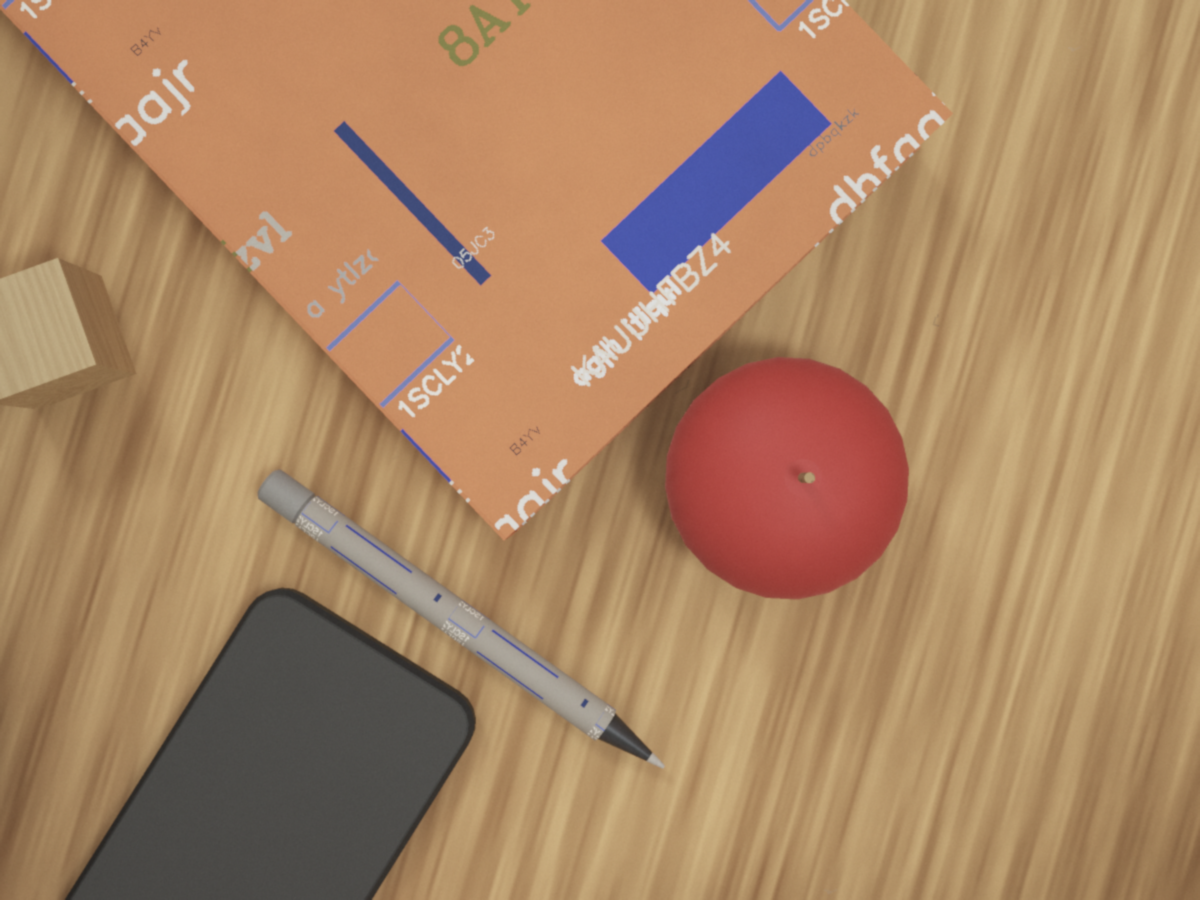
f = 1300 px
Q: How far away from the viewer does the pen at pixel (450, 614) sit? Report lengths in centimeters. Tell me briefly.
A: The camera is separated from the pen at pixel (450, 614) by 36.0 centimeters.
Q: How far does the block at pixel (57, 335) lie from the point of view of this shot? Report lengths in centimeters. Tell me briefly.
A: The estimated depth of the block at pixel (57, 335) from the camera is 34.2 centimeters.
Q: Could you work out the distance between the block at pixel (57, 335) and the pen at pixel (450, 614)? Report lengths in centimeters. Tell me briefly.
A: From the block at pixel (57, 335) to the pen at pixel (450, 614) it is 12.8 centimeters.
Q: The surface at (603, 144) is how far from the camera? Report lengths in centimeters. Tell me briefly.
A: The surface at (603, 144) appears at a camera distance of 33.9 centimeters.
Q: Depth of the surface at (1040, 378) from the viewer? Report lengths in centimeters. Tell me briefly.
A: From the lens, the surface at (1040, 378) is about 37.2 centimeters away.
Q: What's the spatial distance between the surface at (1040, 378) and the surface at (726, 62)? Report lengths in centimeters. Tell me briefly.
A: The distance of the surface at (1040, 378) from the surface at (726, 62) is about 12.8 centimeters.
Q: How far does the surface at (506, 460) lie from the point of view of this shot? Report lengths in centimeters. Tell me briefly.
A: Seen from the camera, the surface at (506, 460) lies at a depth of 33.7 centimeters.
